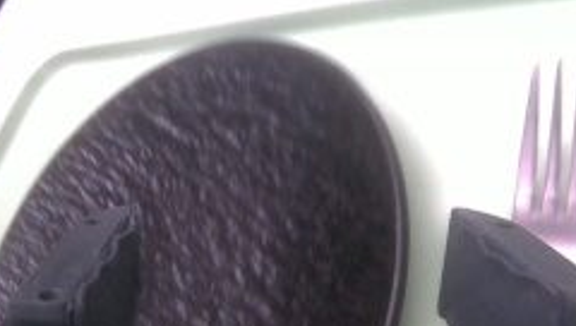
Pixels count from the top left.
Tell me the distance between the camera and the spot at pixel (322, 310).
In camera coordinates, the spot at pixel (322, 310) has a depth of 15.9 cm.
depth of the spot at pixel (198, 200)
From the viewpoint of this photo, the spot at pixel (198, 200) is 20.9 cm away.
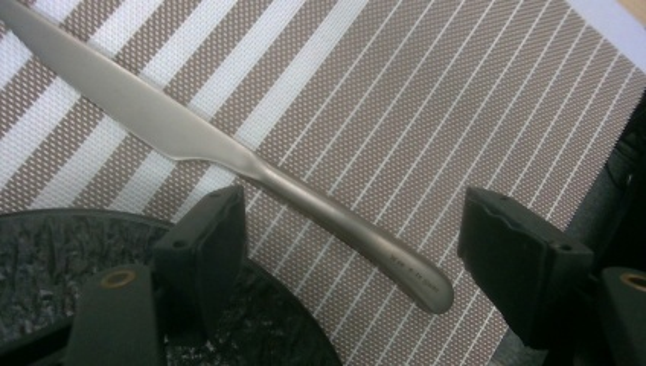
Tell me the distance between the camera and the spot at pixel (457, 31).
In camera coordinates, the spot at pixel (457, 31) has a depth of 16.4 cm.
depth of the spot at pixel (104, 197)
From the viewpoint of this photo, the spot at pixel (104, 197) is 13.2 cm away.
